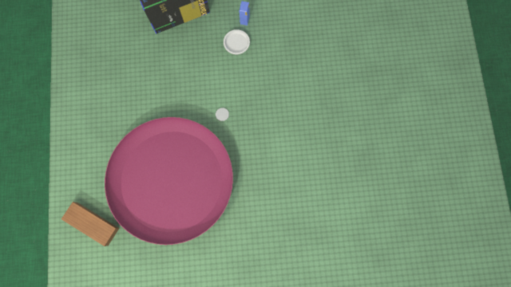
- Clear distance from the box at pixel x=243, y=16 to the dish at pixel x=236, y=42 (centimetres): 1.6 centimetres
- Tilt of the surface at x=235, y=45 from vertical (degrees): 90 deg
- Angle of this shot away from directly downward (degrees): 12 deg
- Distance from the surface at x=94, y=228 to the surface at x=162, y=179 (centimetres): 14.3 centimetres
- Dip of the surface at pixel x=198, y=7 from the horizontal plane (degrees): 90 deg
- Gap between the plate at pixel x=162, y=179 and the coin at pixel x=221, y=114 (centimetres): 3.6 centimetres
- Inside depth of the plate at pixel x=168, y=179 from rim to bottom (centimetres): 2.4 centimetres
